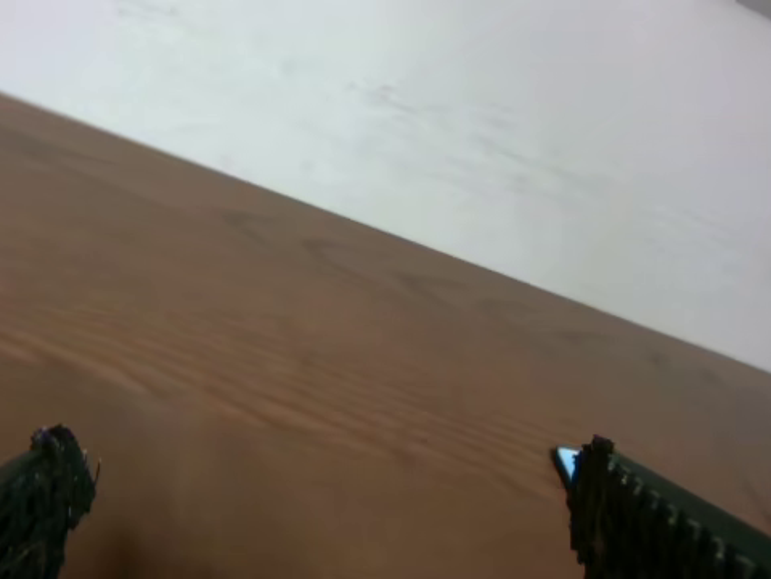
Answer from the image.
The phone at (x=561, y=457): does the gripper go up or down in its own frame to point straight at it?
Down.
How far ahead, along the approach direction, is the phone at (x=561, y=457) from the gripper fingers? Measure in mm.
About 217 mm.
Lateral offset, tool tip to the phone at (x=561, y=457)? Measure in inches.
Right by 6.7 in.
